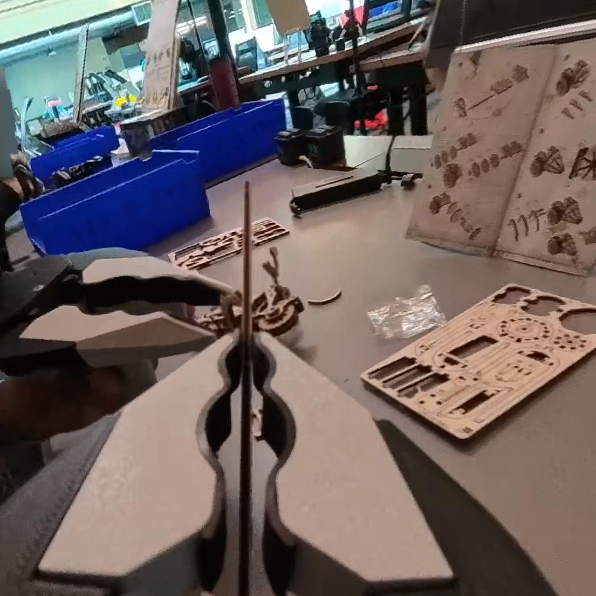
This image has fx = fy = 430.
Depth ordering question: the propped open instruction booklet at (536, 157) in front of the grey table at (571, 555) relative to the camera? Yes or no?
No.
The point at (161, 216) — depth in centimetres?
About 73.3 centimetres.
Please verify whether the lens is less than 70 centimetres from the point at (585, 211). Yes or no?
Yes.
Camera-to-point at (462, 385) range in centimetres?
About 29.4 centimetres.
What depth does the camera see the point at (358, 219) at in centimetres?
About 60.8 centimetres.
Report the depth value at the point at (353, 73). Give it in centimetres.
About 244.1 centimetres.
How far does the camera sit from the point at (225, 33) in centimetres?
About 174.1 centimetres.
